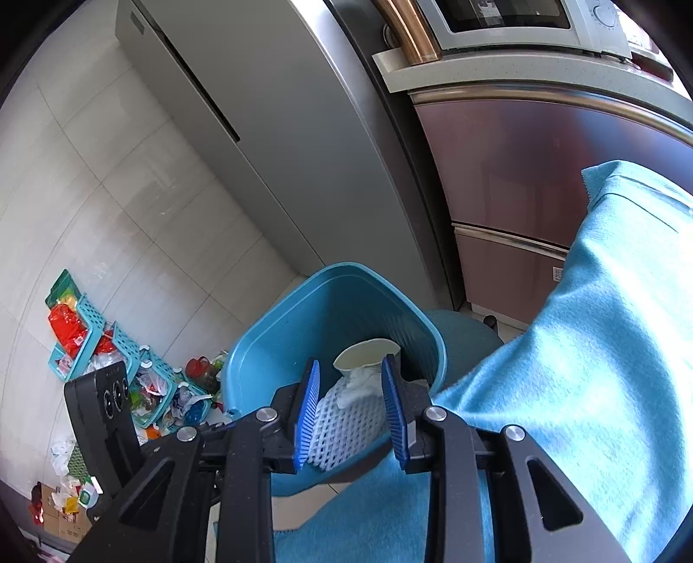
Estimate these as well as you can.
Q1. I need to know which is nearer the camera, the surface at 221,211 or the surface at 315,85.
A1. It looks like the surface at 315,85 is nearer.

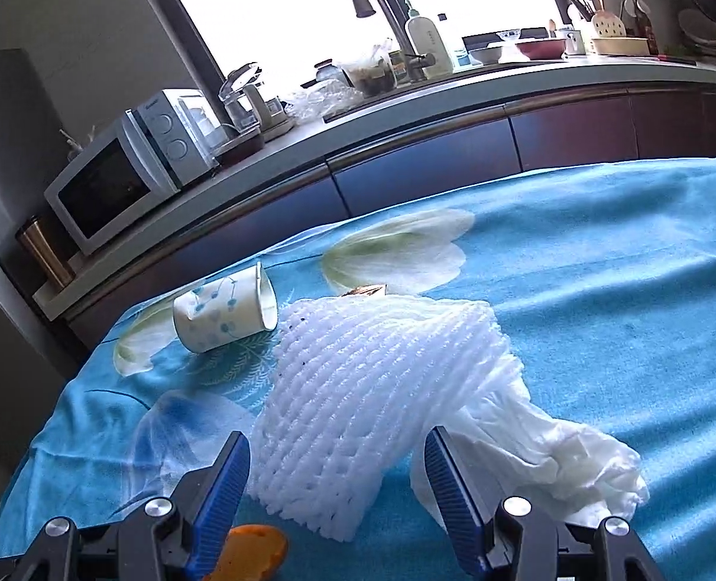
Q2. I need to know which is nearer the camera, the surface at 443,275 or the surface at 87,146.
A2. It looks like the surface at 443,275 is nearer.

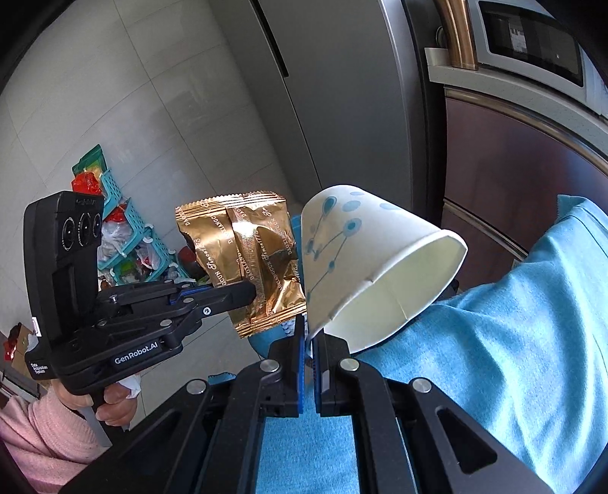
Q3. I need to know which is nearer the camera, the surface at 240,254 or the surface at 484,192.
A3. It looks like the surface at 240,254 is nearer.

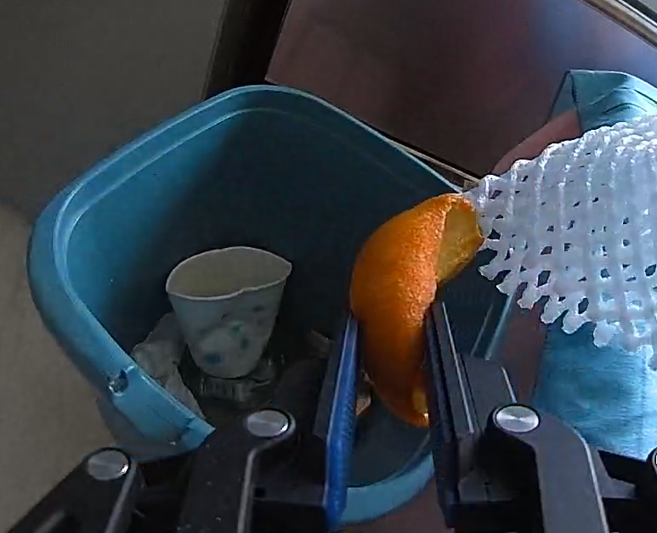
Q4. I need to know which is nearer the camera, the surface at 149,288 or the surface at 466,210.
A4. It looks like the surface at 466,210 is nearer.

